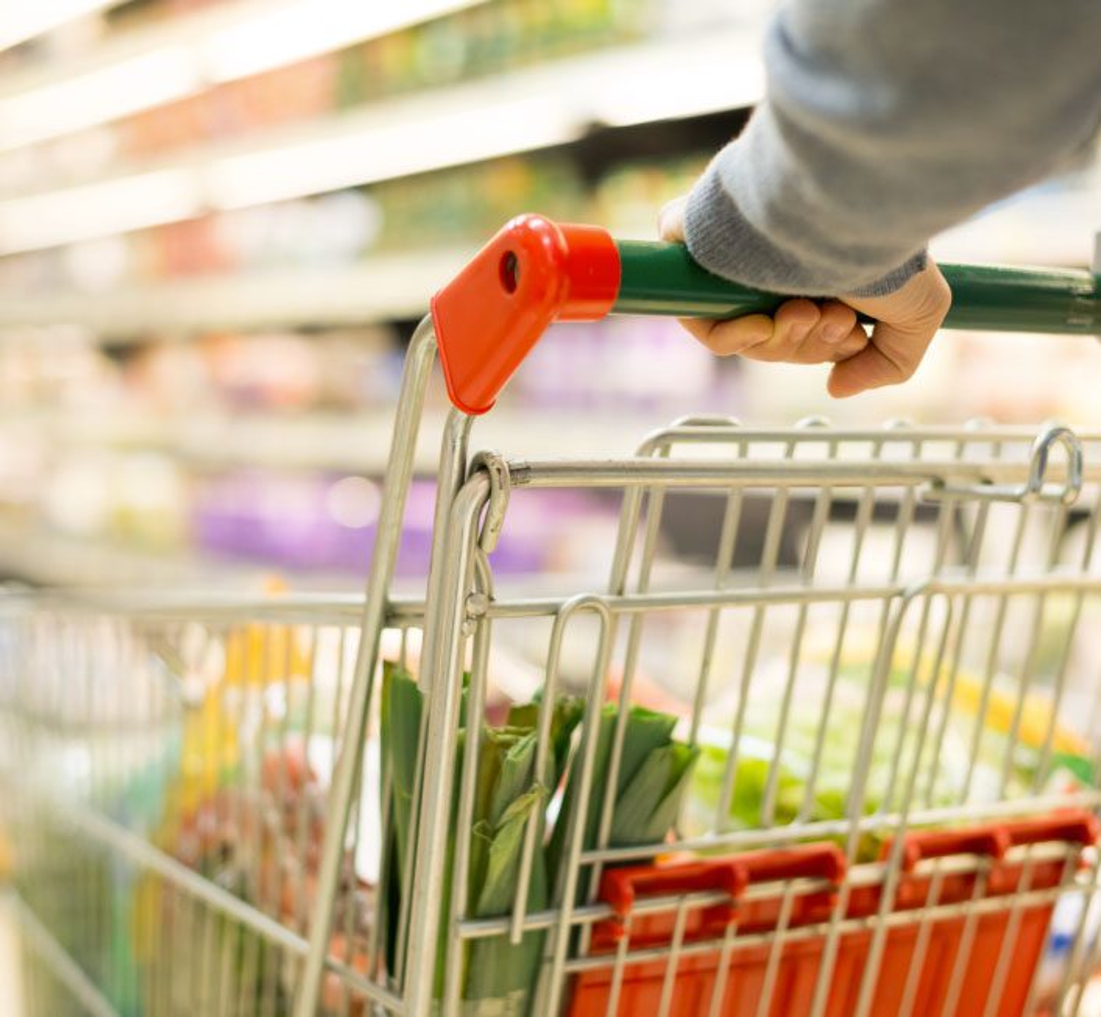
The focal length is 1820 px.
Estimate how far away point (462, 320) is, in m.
0.73
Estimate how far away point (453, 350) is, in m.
0.74
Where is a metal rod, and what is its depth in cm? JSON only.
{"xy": [365, 655], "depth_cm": 82.8}
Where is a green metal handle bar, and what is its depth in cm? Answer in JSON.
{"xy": [967, 283], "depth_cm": 80.7}
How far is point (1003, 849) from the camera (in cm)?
91.6
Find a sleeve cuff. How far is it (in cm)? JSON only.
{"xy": [763, 256], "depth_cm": 71.6}
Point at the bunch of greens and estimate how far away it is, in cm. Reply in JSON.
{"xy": [513, 818], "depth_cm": 78.1}
